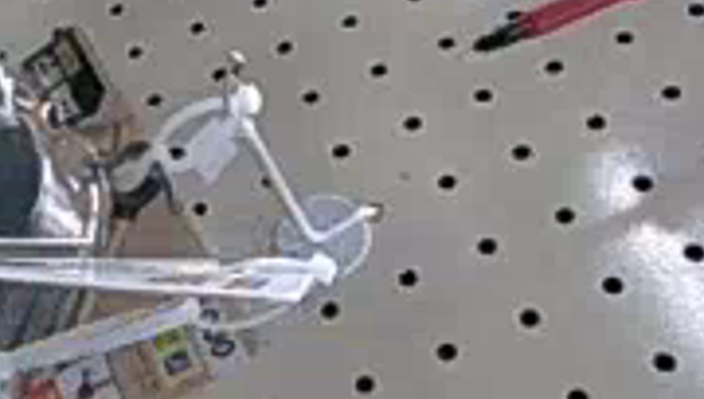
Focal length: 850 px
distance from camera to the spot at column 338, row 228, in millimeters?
306 mm
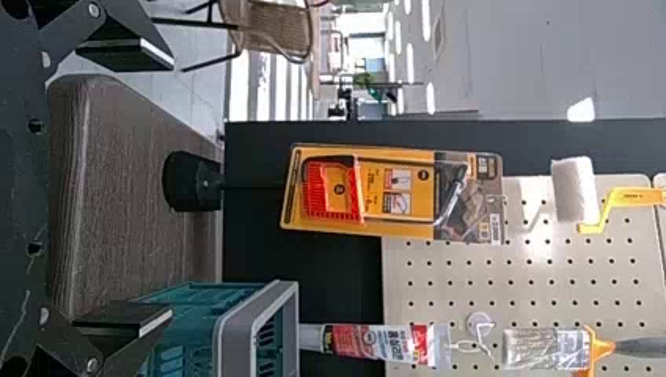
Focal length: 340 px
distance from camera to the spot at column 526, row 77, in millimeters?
3021 mm
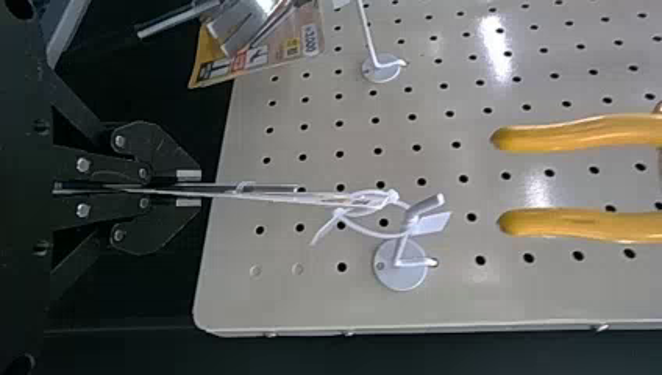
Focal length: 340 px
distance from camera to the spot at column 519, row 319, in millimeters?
194 mm
